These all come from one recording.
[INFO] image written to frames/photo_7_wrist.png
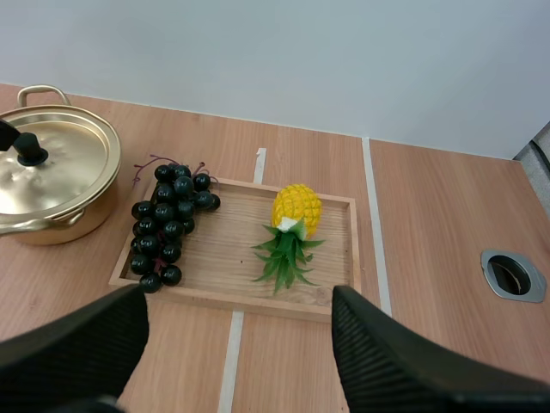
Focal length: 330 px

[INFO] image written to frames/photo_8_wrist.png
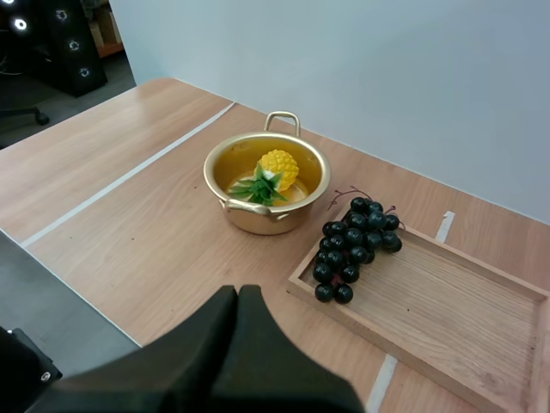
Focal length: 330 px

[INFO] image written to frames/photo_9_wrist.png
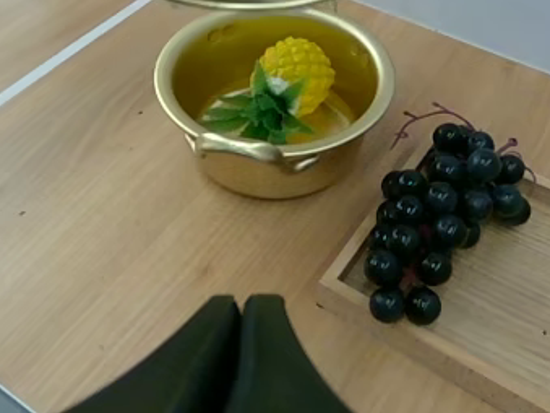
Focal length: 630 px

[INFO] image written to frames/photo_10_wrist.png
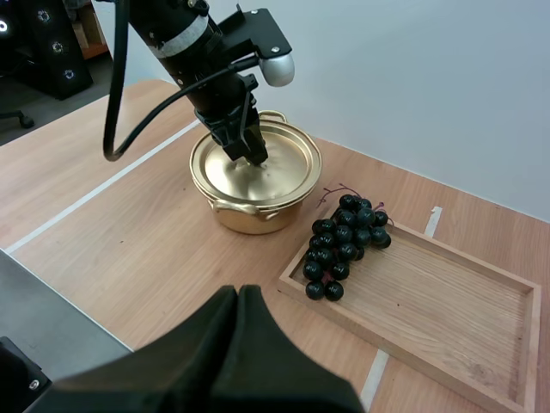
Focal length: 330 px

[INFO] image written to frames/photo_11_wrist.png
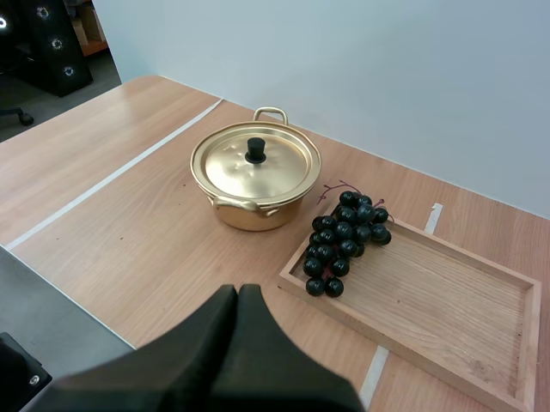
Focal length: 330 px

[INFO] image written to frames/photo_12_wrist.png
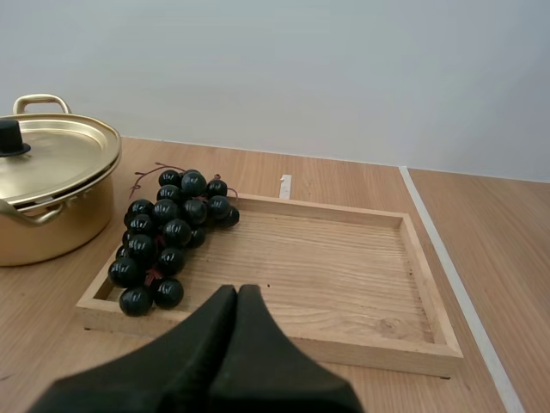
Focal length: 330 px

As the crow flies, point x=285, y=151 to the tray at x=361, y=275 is 247 mm.
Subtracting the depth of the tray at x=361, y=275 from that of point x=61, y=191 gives -43 mm.
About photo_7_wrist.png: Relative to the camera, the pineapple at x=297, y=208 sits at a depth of 361 mm.
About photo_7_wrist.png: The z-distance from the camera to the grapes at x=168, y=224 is 337 mm.
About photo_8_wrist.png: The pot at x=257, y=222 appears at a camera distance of 415 mm.
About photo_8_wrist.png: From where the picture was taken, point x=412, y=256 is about 420 mm away.
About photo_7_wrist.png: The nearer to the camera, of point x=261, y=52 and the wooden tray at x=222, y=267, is the wooden tray at x=222, y=267.
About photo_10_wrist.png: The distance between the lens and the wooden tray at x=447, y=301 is 378 mm.
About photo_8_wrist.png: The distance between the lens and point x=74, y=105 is 1949 mm.
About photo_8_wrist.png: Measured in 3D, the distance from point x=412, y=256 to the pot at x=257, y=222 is 200 mm.
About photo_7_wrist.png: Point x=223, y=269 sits 370 mm from the camera.
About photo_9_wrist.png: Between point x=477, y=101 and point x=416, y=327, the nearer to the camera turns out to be point x=416, y=327.
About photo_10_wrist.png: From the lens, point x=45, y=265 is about 401 mm away.
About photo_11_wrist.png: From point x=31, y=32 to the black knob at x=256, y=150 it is 2012 mm.
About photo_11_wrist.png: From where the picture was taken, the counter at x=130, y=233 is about 437 mm away.
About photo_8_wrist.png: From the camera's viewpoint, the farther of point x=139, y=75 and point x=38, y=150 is point x=139, y=75.
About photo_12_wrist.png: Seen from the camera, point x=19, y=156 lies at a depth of 272 mm.
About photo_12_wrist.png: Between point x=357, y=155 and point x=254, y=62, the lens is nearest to point x=254, y=62.
